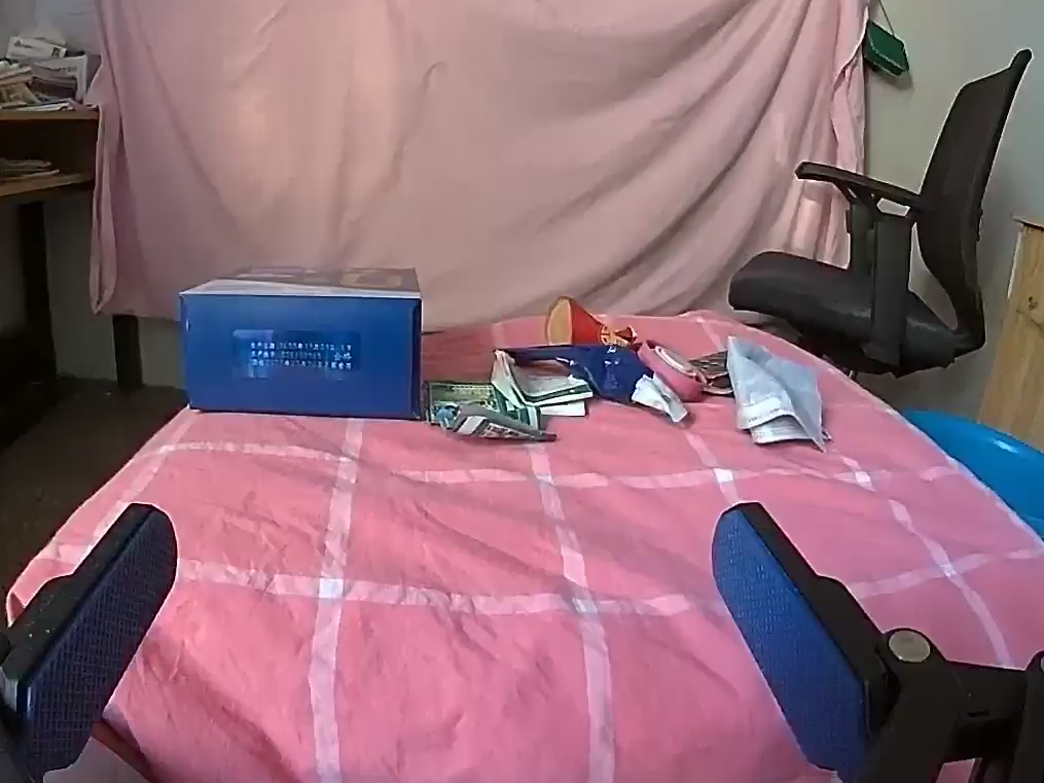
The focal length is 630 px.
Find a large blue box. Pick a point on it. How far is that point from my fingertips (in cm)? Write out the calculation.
Where the fingertips would meet: at (438, 492), depth ~ 13.1 cm
Large blue box: at (273, 342), depth ~ 35.3 cm
Forward = object depth - fingertip depth = 35.3 - 13.1 = 22.2 cm
Right of the fingertips ~ -9.5 cm
Down from the fingertips ~ -2.7 cm
Distance = sqrt(forward**2 + right**2 + down**2) = sqrt(22.2**2 + (-9.5)**2 + (-2.7)**2) = 24.3 cm
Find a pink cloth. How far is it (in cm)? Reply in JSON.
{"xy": [410, 634], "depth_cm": 21.6}
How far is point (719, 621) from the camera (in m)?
0.22
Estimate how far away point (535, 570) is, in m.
0.25
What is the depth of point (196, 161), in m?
1.30
